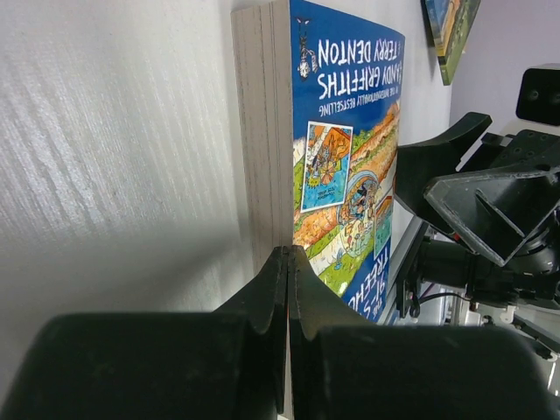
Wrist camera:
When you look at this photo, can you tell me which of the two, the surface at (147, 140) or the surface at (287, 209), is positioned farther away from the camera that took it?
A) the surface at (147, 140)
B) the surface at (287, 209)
B
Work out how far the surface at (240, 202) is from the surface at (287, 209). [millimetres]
20 millimetres
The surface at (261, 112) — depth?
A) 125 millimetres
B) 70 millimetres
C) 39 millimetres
A
